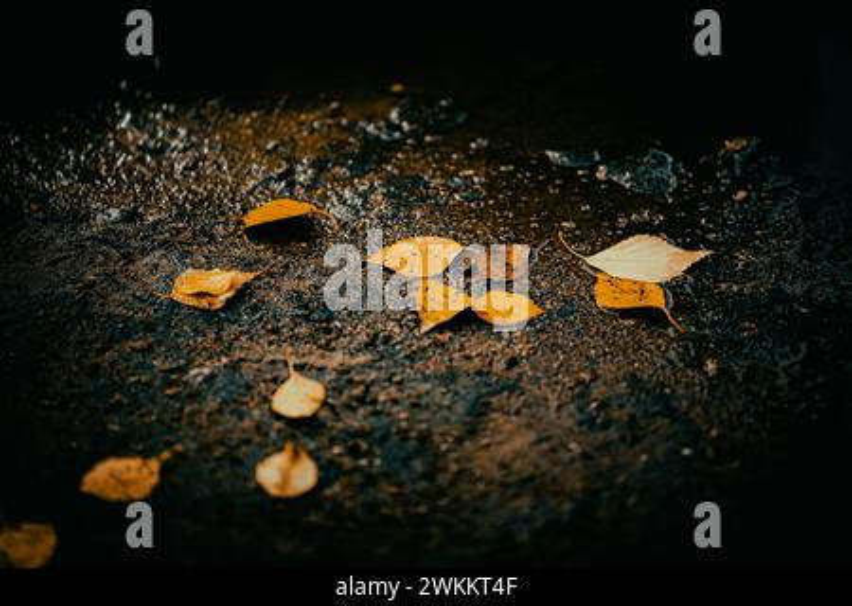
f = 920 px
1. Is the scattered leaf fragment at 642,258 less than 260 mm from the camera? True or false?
false
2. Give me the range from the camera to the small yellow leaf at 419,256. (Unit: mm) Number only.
434
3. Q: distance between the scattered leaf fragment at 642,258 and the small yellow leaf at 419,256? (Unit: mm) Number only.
104
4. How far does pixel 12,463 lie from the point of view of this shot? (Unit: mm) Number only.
363
